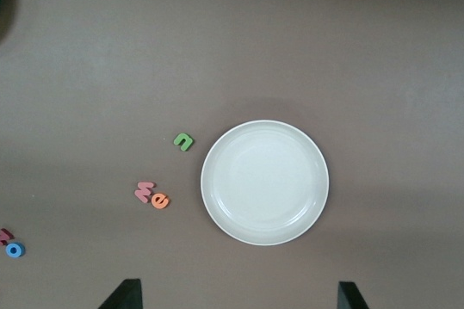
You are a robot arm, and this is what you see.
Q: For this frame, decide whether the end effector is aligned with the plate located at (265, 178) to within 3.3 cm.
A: yep
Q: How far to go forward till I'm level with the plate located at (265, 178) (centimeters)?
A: 37.2 cm
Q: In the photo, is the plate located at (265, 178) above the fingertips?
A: yep
